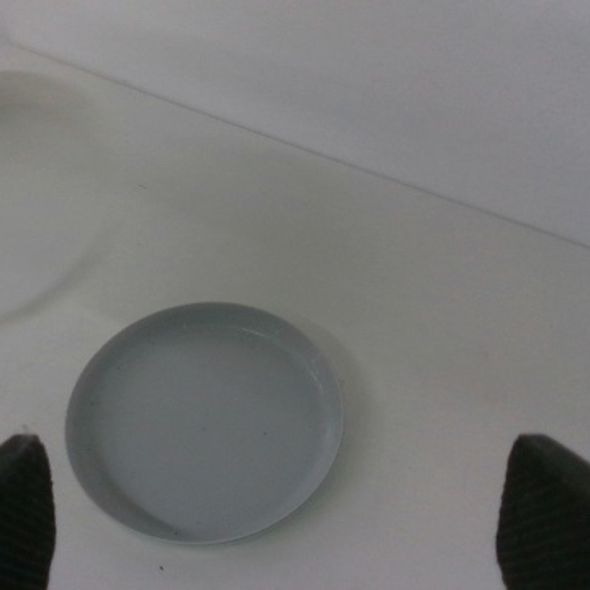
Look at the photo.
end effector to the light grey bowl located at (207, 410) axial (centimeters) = 36
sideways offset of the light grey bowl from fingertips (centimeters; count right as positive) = -3
